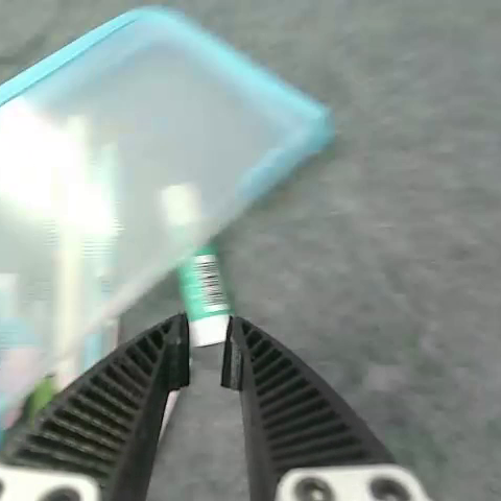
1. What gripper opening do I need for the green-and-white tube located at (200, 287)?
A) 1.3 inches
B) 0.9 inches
B
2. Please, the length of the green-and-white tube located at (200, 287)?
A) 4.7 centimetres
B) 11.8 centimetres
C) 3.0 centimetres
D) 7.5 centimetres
A
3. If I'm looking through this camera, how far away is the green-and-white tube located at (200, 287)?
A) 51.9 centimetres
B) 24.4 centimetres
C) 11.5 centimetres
B
